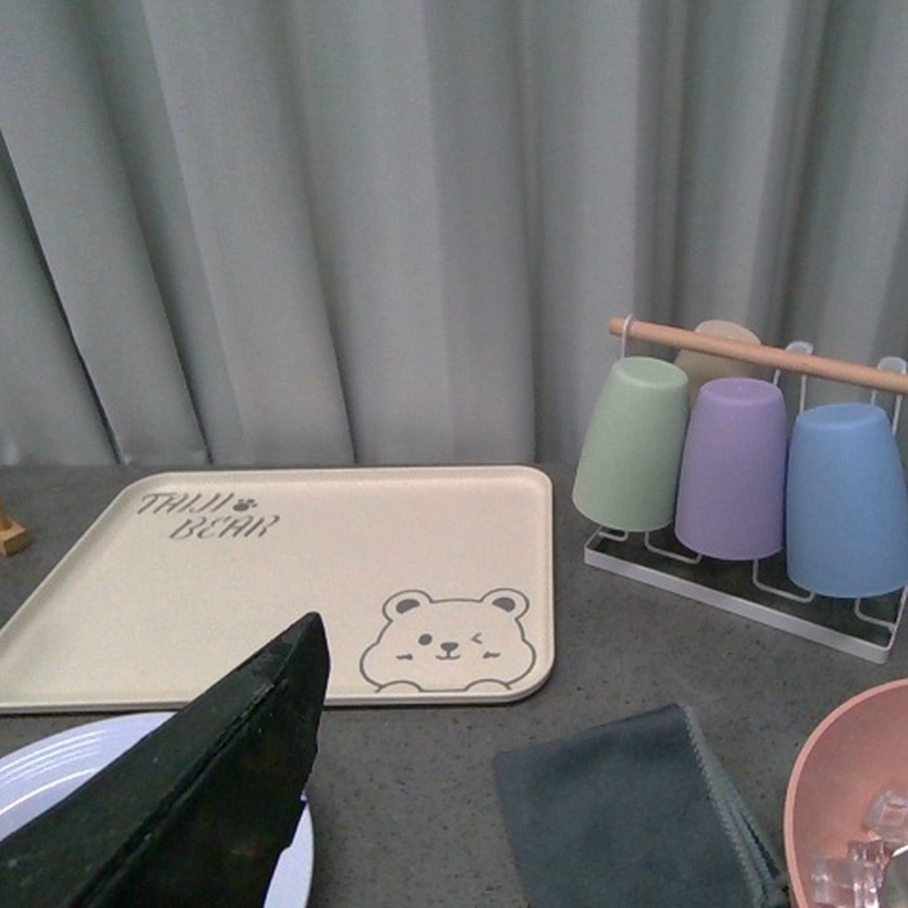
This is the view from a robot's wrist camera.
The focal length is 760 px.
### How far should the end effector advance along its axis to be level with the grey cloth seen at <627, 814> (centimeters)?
17.4

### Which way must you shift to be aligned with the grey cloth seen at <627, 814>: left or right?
right

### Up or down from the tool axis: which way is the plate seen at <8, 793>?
down

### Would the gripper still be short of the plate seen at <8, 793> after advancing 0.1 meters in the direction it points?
yes

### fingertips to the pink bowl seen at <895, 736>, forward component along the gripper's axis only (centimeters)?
17.2

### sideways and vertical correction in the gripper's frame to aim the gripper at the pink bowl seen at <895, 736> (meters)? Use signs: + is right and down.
(0.152, 0.226)

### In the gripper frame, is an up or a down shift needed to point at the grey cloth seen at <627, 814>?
down

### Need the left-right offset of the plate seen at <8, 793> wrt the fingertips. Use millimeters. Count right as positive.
-298

